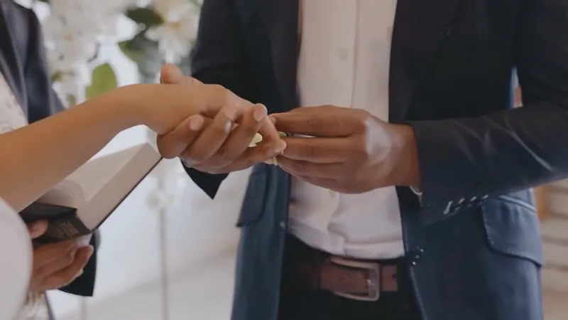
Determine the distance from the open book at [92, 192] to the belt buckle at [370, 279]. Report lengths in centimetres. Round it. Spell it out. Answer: thirty-four centimetres
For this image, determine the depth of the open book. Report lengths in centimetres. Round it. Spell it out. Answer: one hundred twelve centimetres
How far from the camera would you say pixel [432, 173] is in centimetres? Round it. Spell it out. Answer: one hundred twelve centimetres
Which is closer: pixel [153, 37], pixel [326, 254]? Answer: pixel [326, 254]
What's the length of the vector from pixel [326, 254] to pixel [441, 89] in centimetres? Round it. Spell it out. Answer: twenty-five centimetres
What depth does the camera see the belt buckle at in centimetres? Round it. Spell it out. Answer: one hundred twenty-two centimetres
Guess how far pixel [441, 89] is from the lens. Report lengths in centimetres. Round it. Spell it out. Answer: one hundred sixteen centimetres
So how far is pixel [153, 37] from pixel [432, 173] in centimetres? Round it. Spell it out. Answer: seventy-one centimetres
